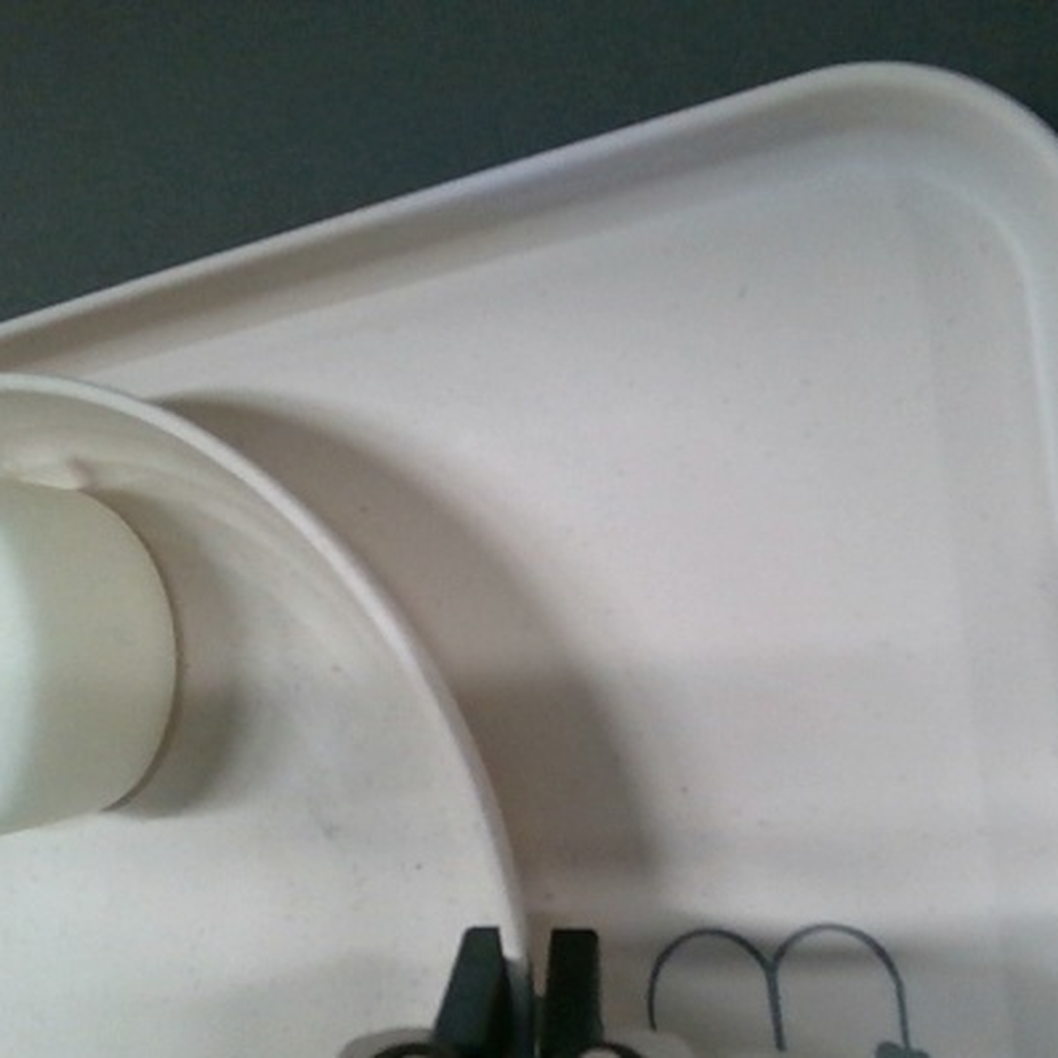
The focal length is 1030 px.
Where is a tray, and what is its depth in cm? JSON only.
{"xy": [833, 532], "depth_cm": 15.1}
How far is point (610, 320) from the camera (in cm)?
15.9
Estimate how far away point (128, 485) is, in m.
0.185
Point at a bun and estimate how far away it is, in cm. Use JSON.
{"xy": [11, 652], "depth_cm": 15.6}
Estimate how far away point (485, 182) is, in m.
0.159
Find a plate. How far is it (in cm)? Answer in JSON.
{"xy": [118, 1011], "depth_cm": 20.0}
